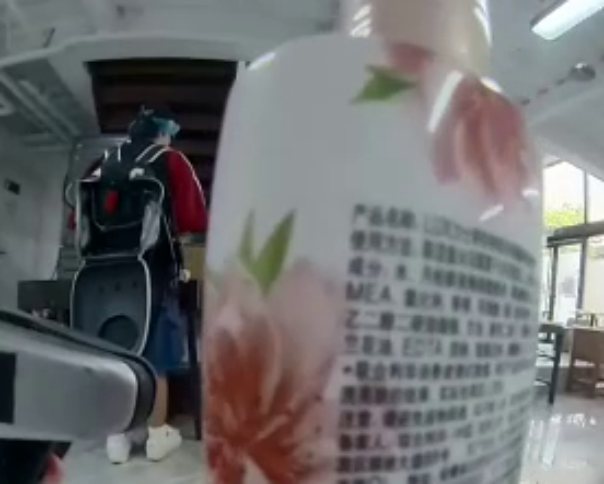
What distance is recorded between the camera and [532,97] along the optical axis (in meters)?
3.045

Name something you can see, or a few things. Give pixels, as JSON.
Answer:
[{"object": "pink bottle", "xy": [359, 312]}]

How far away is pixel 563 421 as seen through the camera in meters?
1.912

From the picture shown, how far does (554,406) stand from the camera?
2.326 meters

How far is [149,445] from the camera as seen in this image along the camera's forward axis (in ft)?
4.842

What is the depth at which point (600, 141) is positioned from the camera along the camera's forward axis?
330.5 centimetres

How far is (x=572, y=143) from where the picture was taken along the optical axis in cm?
334.4

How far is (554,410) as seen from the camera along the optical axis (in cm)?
220.9

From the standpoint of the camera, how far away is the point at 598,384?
2.914m
